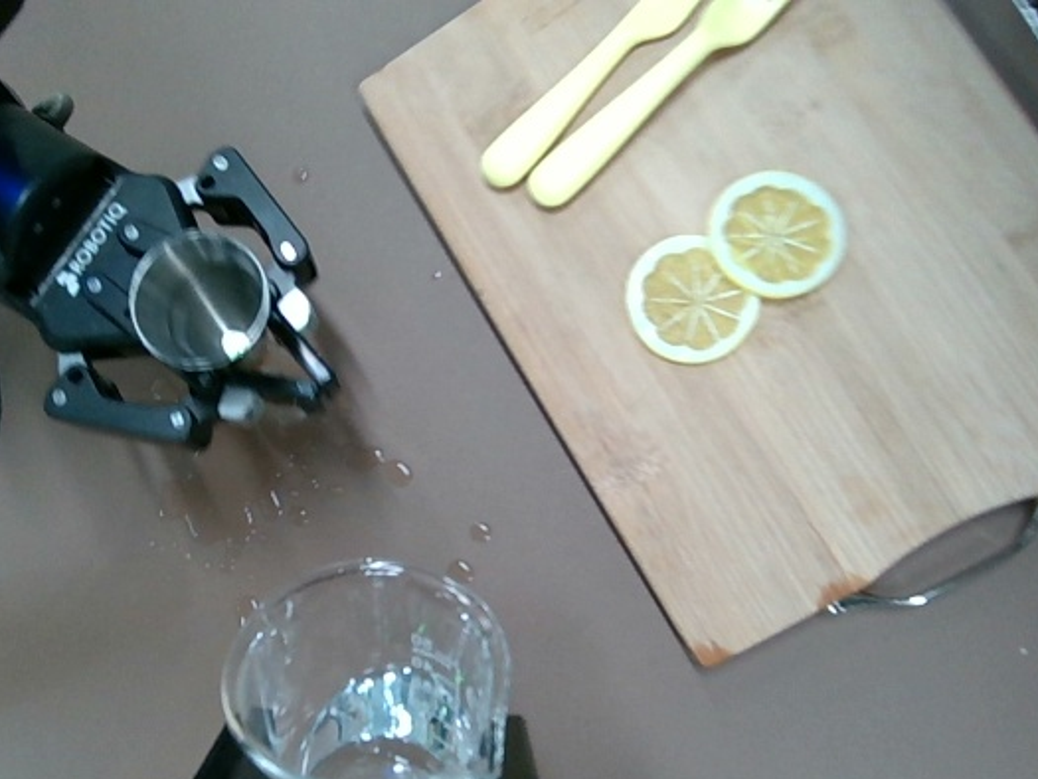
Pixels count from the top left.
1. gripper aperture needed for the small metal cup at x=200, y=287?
The physical width of the small metal cup at x=200, y=287 comes out to 44 mm.
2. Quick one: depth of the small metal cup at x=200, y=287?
Relative to the camera, the small metal cup at x=200, y=287 sits at a depth of 251 mm.
